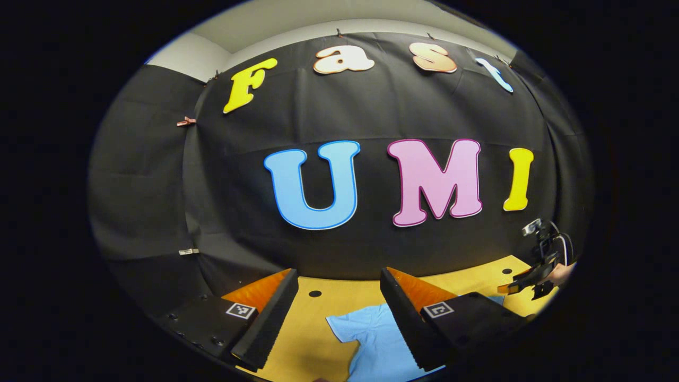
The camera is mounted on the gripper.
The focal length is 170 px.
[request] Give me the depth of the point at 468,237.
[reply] The camera is 49.1cm from the point at 468,237.
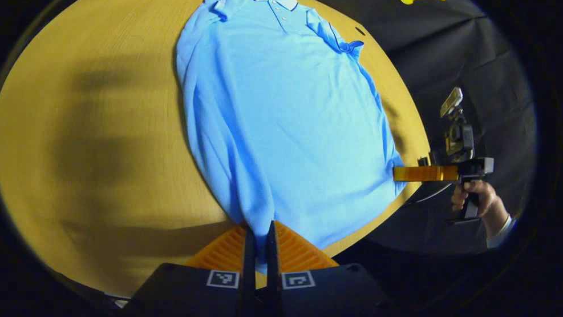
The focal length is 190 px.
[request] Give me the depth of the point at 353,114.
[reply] The camera is 25.3cm from the point at 353,114.
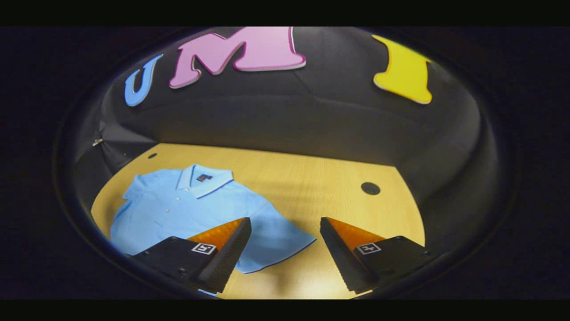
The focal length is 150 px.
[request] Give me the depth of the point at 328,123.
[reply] The camera is 38.3cm from the point at 328,123.
